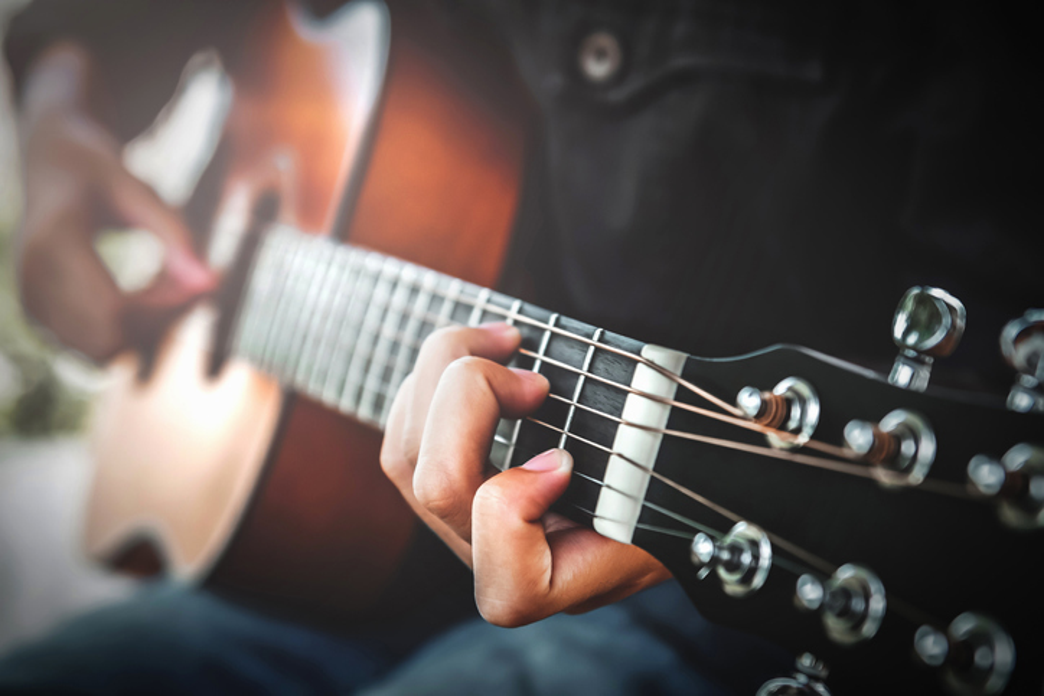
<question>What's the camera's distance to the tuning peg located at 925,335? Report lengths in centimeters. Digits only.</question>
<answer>18.1</answer>
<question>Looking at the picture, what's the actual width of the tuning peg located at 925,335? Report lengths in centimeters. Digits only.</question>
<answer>1.9</answer>
